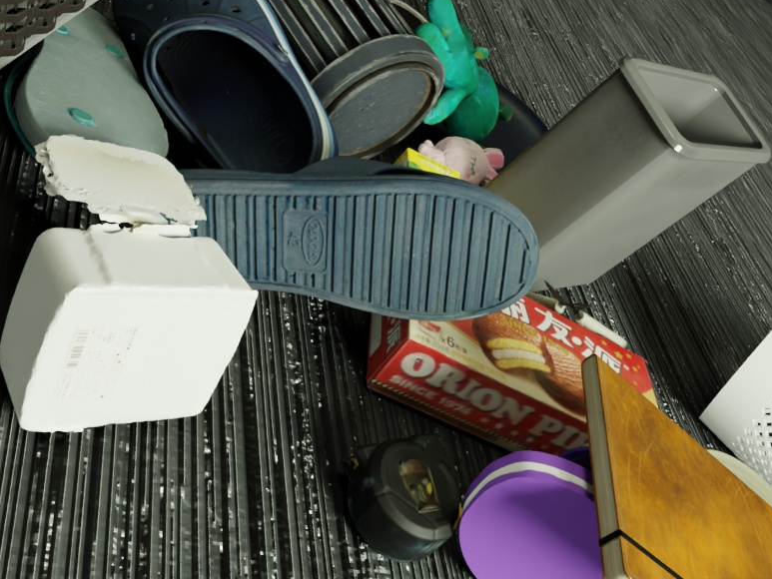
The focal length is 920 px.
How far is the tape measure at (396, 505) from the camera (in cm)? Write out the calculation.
Edge pixels: (402, 438), (402, 561)
Physical size across the line of sight ≈ 7.4 cm
Apparent size = 561 - 438 = 123 px
Distance = focal length · physical size / apparent size = 920 · 7.4 / 123 = 55.3 cm
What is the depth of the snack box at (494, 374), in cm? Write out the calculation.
Edge pixels: (371, 316), (655, 403)
Physical size across the line of sight ≈ 22.4 cm
Apparent size = √((655 - 371)² + (403 - 316)²) = 297 px
Distance = focal length · physical size / apparent size = 920 · 22.4 / 297 = 69.4 cm
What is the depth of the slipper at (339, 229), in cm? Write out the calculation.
Edge pixels: (184, 180), (538, 250)
Physical size across the line of sight ≈ 23.9 cm
Apparent size = √((538 - 184)² + (250 - 180)²) = 361 px
Distance = focal length · physical size / apparent size = 920 · 23.9 / 361 = 60.9 cm
